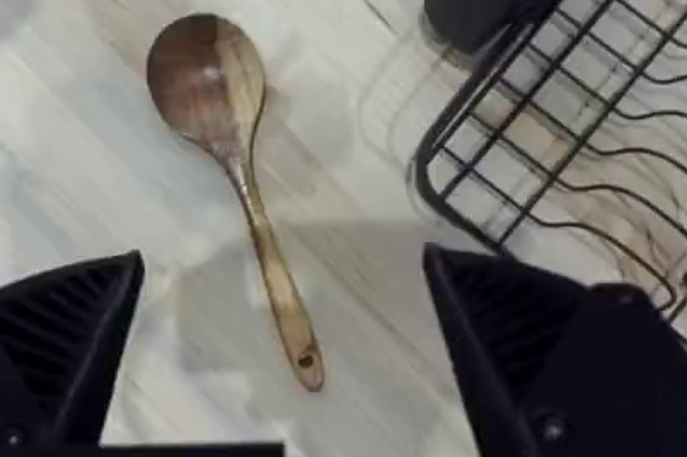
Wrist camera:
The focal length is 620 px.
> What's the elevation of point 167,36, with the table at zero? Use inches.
It's 0.8 inches up.
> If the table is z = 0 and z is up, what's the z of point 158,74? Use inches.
Its height is 0.8 inches.
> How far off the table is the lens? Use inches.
It's 15.5 inches up.
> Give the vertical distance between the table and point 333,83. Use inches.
It's 0.0 inches up.
